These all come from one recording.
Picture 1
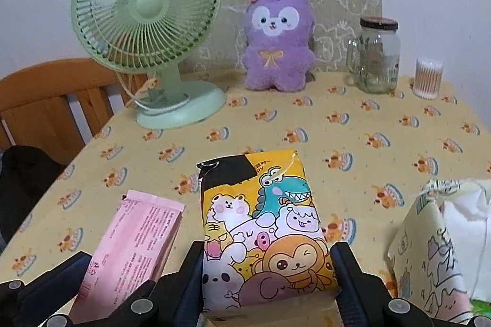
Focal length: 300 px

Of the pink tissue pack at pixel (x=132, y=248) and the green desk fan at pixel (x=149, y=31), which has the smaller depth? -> The pink tissue pack
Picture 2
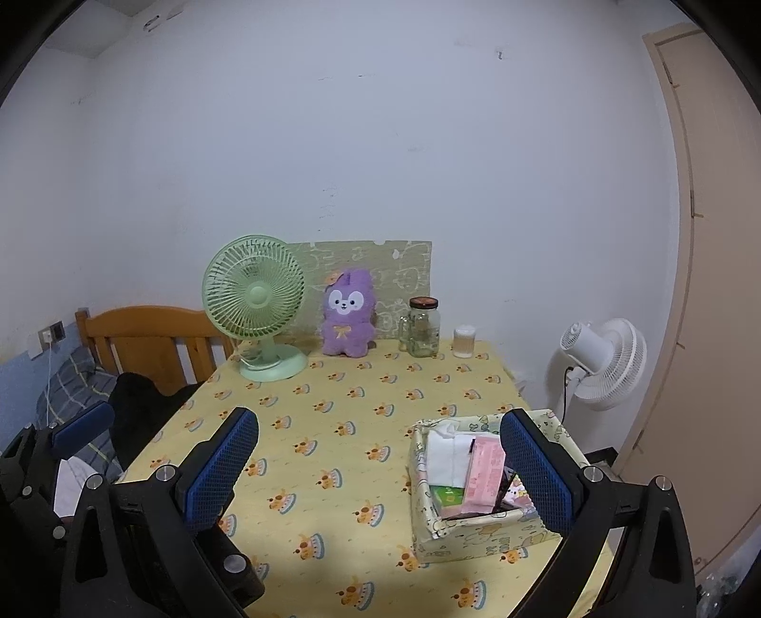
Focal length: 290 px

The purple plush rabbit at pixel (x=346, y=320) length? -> 22.7 centimeters
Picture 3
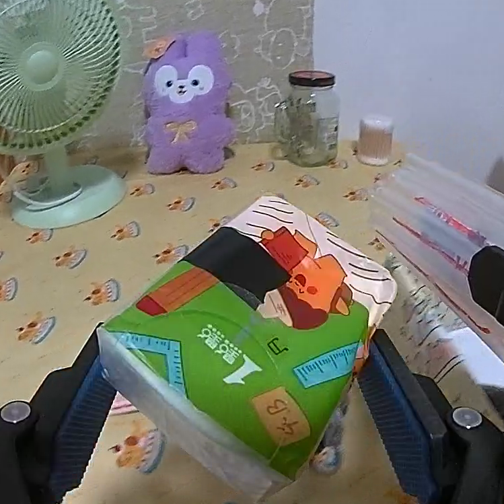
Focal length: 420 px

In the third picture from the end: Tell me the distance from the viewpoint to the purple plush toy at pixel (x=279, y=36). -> 50.0 centimeters
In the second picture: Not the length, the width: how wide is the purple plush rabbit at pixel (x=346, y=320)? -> 13.0 centimeters
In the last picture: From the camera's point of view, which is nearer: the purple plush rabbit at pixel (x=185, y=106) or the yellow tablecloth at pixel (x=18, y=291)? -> The yellow tablecloth
